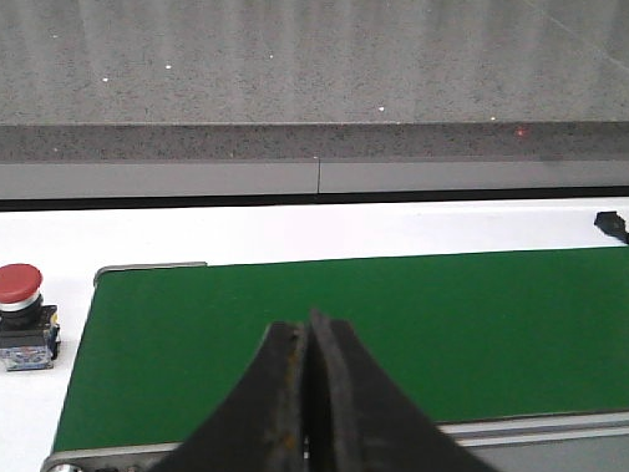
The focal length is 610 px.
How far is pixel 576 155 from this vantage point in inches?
25.22

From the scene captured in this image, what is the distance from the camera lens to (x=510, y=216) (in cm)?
64.0

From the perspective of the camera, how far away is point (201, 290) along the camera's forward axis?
1.402ft

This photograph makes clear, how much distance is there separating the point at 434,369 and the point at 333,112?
12.44 inches

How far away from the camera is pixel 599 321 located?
0.413 metres

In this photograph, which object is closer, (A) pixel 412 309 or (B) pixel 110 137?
(A) pixel 412 309

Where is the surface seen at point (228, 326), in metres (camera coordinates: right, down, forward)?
(-0.056, 0.059, 0.400)

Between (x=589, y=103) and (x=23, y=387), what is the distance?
1.934 ft

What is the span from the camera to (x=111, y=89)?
0.644 m

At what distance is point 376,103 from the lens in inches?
24.91

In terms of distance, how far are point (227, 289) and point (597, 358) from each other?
0.244m

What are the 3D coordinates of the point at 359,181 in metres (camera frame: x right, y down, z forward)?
(0.048, -0.058, 0.646)

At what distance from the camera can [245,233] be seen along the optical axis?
1.979ft

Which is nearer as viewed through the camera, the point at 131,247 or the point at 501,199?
the point at 131,247

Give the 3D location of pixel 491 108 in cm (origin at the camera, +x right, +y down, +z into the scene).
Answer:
(18.1, -13.0, 62.8)

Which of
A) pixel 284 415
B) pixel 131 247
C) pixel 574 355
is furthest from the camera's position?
pixel 131 247

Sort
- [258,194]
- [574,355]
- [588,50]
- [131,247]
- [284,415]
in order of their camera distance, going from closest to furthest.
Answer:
[284,415] < [574,355] < [131,247] < [258,194] < [588,50]

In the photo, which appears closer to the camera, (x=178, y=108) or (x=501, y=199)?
(x=178, y=108)

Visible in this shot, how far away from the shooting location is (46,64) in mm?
696

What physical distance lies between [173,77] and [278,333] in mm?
615

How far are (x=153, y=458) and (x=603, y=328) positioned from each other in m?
0.292

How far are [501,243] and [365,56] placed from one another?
297 millimetres

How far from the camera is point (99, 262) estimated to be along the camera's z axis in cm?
56.1
